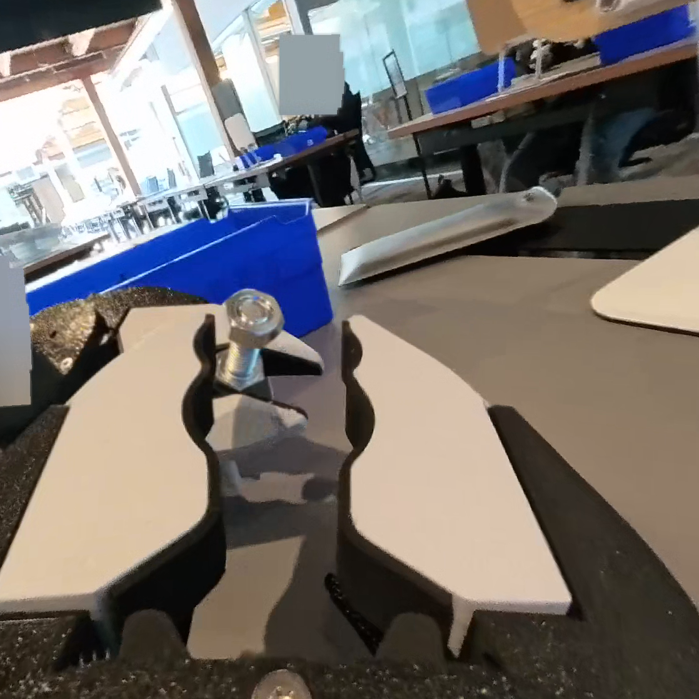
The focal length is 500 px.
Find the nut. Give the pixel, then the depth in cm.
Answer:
(239, 379), 16.9 cm

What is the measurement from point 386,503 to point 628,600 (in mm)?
31

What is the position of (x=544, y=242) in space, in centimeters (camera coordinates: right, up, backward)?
(15.7, 8.9, -45.1)

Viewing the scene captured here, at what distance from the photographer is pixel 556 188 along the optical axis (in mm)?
493

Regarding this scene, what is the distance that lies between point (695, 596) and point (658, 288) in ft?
0.675

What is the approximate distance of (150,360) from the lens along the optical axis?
100 mm

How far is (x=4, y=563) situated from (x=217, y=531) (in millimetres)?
28

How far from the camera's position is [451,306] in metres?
0.393

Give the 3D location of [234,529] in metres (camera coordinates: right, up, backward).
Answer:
(-0.058, -0.087, -0.235)

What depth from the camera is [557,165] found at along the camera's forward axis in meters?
2.195

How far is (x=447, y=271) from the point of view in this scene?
46.6 centimetres

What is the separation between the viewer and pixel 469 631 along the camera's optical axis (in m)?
0.064

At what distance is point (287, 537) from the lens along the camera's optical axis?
0.725ft

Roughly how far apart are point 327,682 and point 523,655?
0.023m

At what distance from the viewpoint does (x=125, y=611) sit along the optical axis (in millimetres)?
59
